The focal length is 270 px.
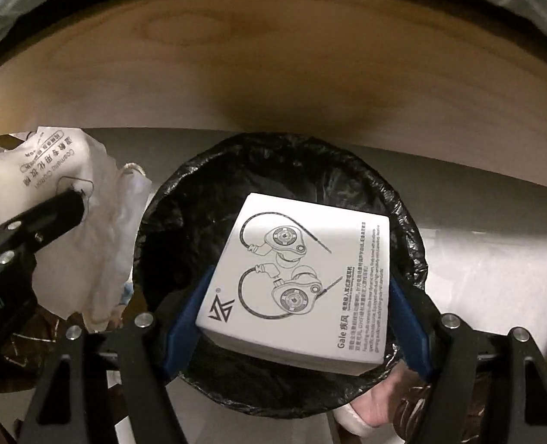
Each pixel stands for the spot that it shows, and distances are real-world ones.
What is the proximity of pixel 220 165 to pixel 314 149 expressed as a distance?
89 mm

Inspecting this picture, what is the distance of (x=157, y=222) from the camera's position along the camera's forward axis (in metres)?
0.240

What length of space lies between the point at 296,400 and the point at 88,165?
264mm

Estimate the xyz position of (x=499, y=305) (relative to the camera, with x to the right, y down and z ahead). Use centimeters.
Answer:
(50.4, 20.8, 42.3)

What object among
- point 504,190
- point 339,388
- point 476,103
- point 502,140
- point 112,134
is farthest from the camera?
point 112,134

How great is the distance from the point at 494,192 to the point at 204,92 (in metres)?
0.596

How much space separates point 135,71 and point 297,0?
0.398 ft

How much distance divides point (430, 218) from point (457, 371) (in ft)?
1.577

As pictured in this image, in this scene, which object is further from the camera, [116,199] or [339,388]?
[339,388]

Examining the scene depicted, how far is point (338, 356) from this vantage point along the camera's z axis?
8.0 centimetres

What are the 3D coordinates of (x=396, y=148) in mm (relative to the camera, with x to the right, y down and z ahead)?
(108, -65, 211)

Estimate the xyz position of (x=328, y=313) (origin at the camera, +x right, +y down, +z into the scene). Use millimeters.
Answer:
(19, 33, 90)

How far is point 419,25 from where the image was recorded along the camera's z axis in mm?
72

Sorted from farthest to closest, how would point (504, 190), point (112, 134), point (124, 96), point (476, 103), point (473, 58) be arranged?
point (112, 134), point (504, 190), point (124, 96), point (476, 103), point (473, 58)

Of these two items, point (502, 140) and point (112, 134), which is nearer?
point (502, 140)

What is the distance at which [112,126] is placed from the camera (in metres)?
0.252

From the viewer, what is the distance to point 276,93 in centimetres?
15.8

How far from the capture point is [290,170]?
25.0 cm

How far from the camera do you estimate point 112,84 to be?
0.516 ft

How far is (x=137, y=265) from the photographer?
236mm

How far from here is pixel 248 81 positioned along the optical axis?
0.147 meters

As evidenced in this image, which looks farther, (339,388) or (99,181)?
(339,388)

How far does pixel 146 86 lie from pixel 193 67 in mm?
53
